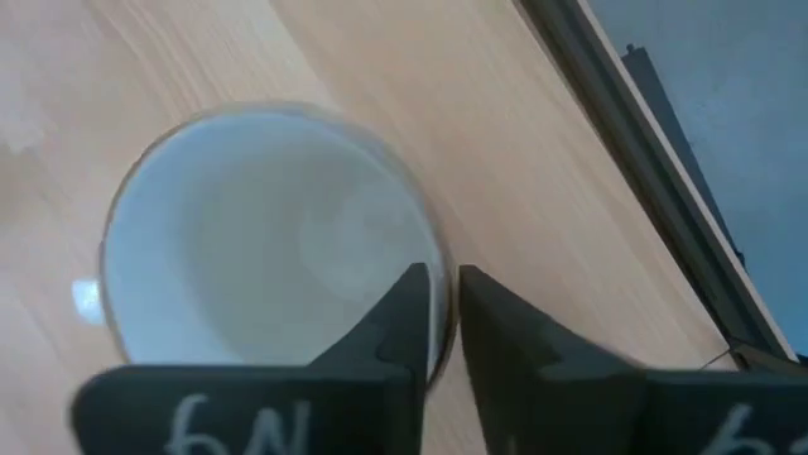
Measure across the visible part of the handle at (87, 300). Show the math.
Real size ≈ 3.1 cm
Opposite edges: (83, 278), (92, 324)
Apparent size = sqrt((92 - 83)^2 + (324 - 278)^2) = 47 px
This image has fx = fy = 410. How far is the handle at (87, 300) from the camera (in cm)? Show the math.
Depth = focal length * real size / apparent size = 410 * 3.1 / 47 = 27.0 cm
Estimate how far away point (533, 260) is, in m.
0.24
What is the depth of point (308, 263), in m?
0.13
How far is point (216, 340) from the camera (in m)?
0.12
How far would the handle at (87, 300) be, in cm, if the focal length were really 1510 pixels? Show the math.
Depth = focal length * real size / apparent size = 1510 * 3.1 / 47 = 99.6 cm
